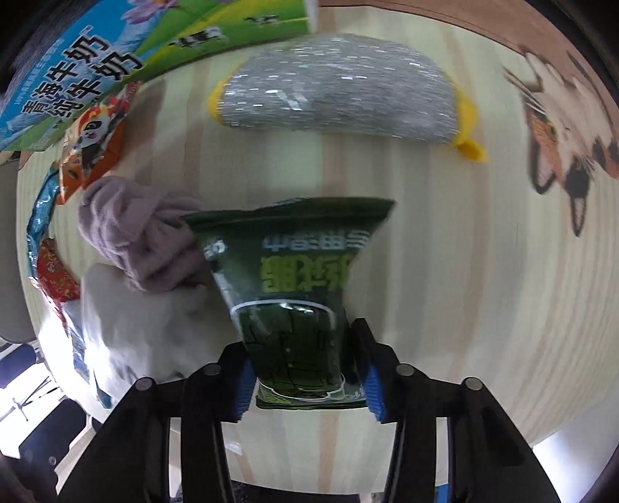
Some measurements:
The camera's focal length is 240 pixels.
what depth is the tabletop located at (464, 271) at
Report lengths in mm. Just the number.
143
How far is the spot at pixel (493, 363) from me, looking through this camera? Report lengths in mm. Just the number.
154
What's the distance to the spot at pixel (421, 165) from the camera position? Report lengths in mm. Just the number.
133
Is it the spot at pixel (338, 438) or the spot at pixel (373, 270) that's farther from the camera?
spot at pixel (338, 438)
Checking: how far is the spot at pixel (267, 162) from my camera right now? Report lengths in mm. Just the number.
141
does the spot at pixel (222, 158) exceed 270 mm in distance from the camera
Nope.
